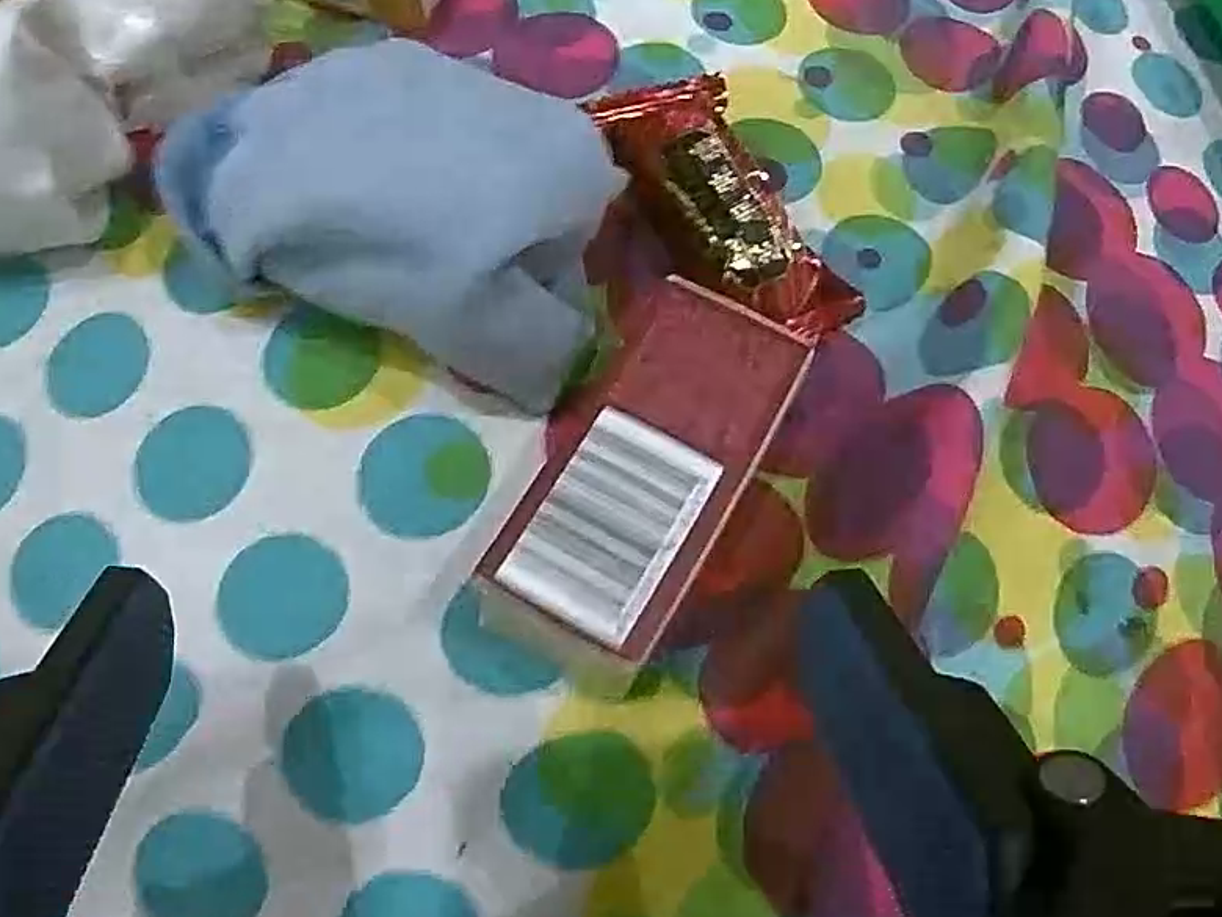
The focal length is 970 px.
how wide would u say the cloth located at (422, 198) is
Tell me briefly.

About 51 mm.

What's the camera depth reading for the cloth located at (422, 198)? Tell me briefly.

159 mm from the camera.

